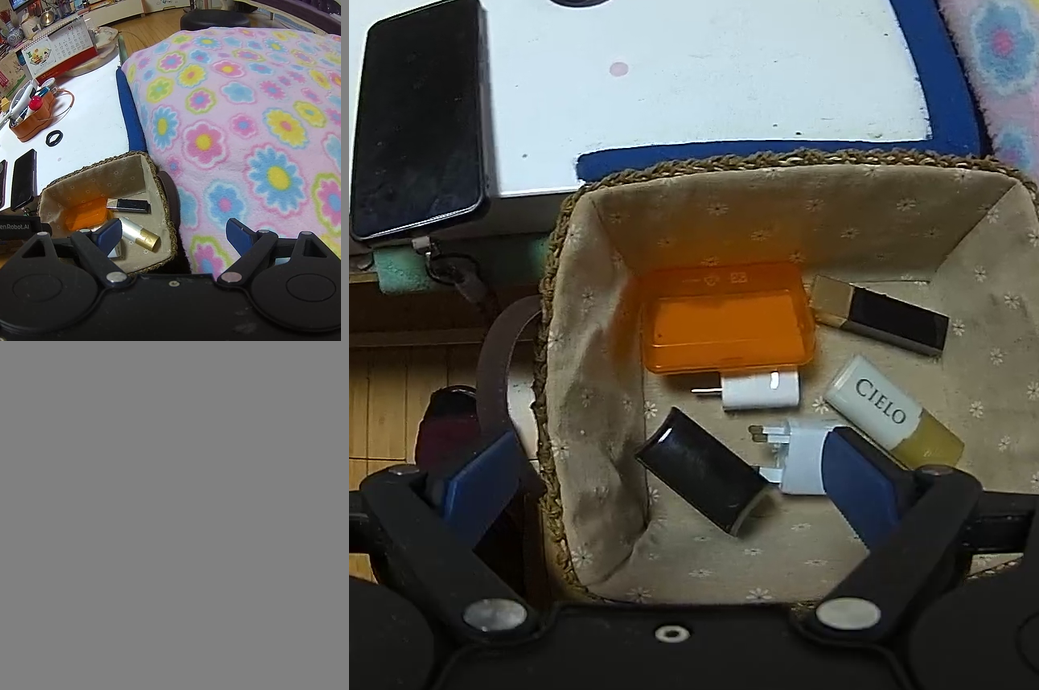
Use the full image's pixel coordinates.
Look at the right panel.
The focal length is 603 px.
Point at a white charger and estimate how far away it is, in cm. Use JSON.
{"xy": [760, 391], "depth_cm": 29.7}
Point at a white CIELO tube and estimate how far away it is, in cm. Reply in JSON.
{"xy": [890, 412], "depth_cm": 29.3}
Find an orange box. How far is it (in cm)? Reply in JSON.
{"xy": [725, 320], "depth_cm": 30.9}
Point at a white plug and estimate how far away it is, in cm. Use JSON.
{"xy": [789, 445], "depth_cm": 27.7}
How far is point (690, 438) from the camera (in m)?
0.257
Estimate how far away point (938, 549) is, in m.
0.072
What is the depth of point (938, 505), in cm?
8.5
